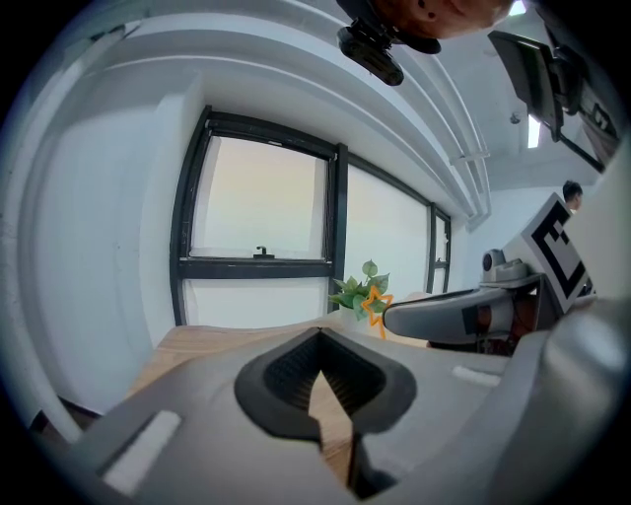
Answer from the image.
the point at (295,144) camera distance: 762 mm
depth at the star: 370 mm
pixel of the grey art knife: no grey art knife in view
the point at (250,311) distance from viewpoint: 734 mm
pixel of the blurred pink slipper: not in view
